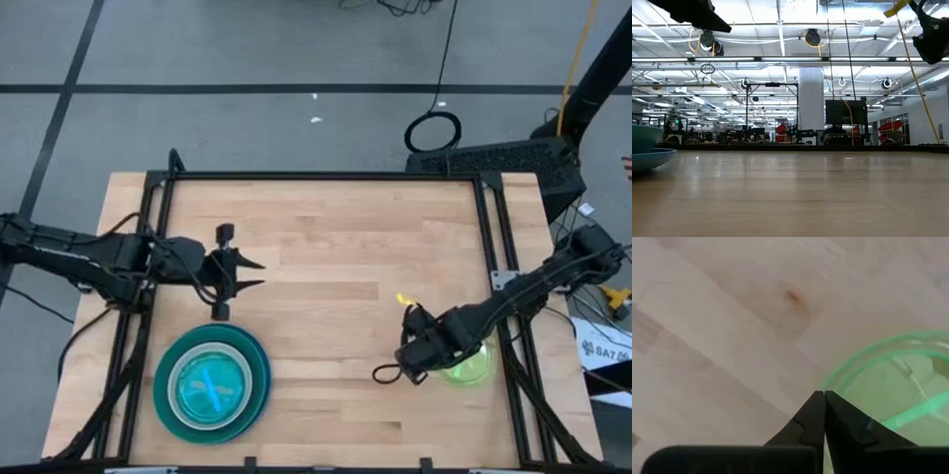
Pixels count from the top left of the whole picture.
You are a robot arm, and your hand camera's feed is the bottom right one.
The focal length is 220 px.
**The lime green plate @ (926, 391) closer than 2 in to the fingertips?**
nope

